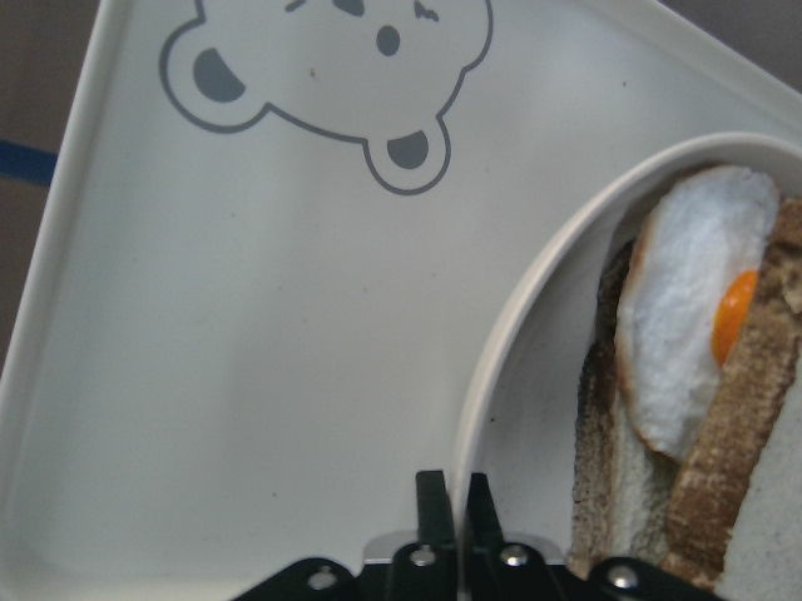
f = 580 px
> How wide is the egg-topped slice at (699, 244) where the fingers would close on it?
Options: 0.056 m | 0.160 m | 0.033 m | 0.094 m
0.033 m
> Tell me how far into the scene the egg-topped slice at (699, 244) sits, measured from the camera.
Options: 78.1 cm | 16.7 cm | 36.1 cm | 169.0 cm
16.7 cm
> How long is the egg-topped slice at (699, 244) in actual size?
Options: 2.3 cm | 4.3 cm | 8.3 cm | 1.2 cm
8.3 cm
